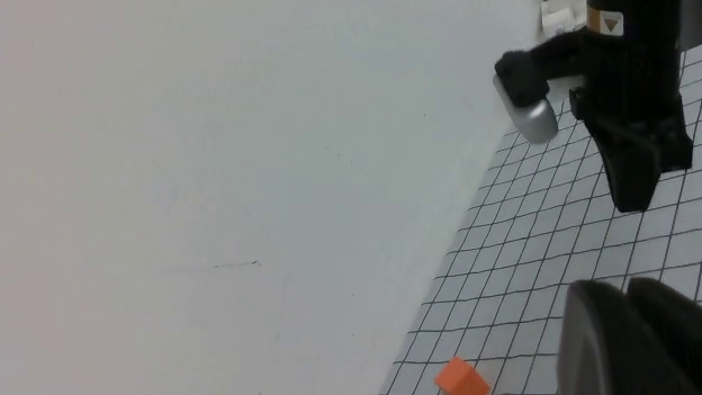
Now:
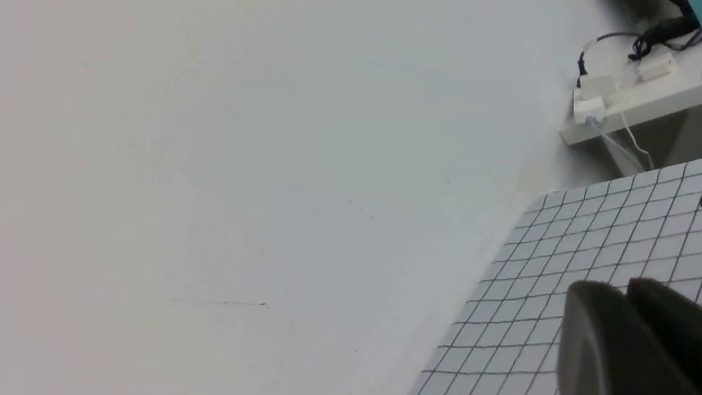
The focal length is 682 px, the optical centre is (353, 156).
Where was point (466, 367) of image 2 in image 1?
[463, 294]
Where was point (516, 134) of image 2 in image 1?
[488, 57]
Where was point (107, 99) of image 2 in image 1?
[59, 80]
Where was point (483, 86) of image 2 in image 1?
[447, 13]
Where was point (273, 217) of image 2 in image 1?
[251, 176]
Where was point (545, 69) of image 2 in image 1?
out of view
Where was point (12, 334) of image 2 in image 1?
[2, 330]
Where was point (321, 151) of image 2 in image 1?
[290, 103]
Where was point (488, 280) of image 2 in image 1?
[476, 207]
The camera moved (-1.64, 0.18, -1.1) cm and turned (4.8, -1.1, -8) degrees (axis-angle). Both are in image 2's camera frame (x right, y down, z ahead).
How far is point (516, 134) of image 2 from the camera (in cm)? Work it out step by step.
Same point in image 1: (488, 57)
Lens distortion: small
Without the rotation = (488, 57) rotated by (-4.8, 1.1, 8) degrees = (509, 135)
Disparity in x = 509 - 516 = -7 px, too small to triangulate
Depth by eye ~ 127.4 cm
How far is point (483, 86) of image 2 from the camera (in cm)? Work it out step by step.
Same point in image 1: (447, 13)
Lens distortion: small
Without the rotation = (447, 13) rotated by (-4.8, 1.1, 8) degrees = (474, 86)
Disparity in x = 474 - 483 = -9 px, too small to triangulate
Depth by eye ~ 120.7 cm
